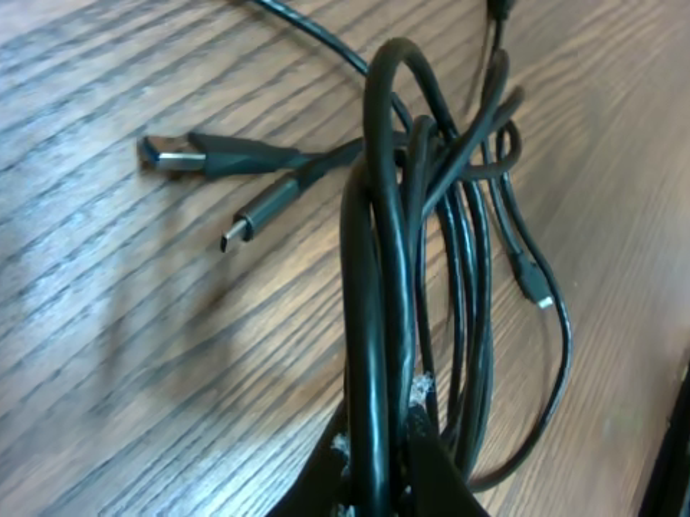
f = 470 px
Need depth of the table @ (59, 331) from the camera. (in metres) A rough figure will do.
From where the picture was taken, the table @ (59, 331) is about 0.13m away.
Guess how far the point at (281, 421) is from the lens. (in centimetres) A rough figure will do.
The range from the camera to the point at (281, 421) is 16cm.
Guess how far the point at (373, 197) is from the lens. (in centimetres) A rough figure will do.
Relative to the camera, the point at (373, 197) sits at a depth of 8cm.
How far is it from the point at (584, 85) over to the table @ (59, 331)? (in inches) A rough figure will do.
In the real scene, the point at (584, 85) and the table @ (59, 331) are separated by 13in, point to point.
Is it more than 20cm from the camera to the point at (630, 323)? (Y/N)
Y.
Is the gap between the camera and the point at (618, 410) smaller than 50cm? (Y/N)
Y.
